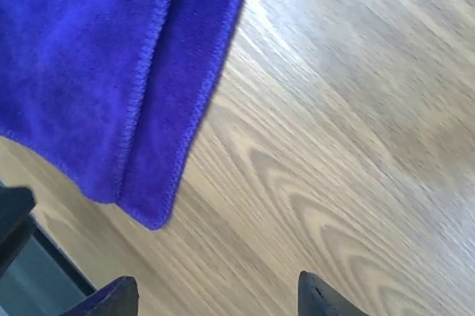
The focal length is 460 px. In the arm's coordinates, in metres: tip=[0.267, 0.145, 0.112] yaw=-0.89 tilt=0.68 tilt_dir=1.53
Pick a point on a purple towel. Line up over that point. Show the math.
Purple towel: at (103, 44)
Going straight down, the gripper lands at: (316, 199)
Gap right in the image ≈ -0.115 m
Gap up in the image ≈ 0.066 m
Image right, in the arm's axes = (cos(yaw), sin(yaw)) = (cos(-0.89), sin(-0.89)) = (0.629, -0.777)
Image up, in the arm's axes = (-sin(yaw), cos(yaw)) = (0.777, 0.629)
Move = gap right × image right + gap up × image up = -0.115 × (0.629, -0.777) + 0.066 × (0.777, 0.629) = (-0.021, 0.131) m
Goal = tip + move = (0.267, 0.145) + (-0.021, 0.131) = (0.246, 0.276) m
Distance to move = √((-0.021)² + 0.131²) = 0.133 m
Lined up already (within 0.02 m)? 0.133 ≥ 0.02, so no
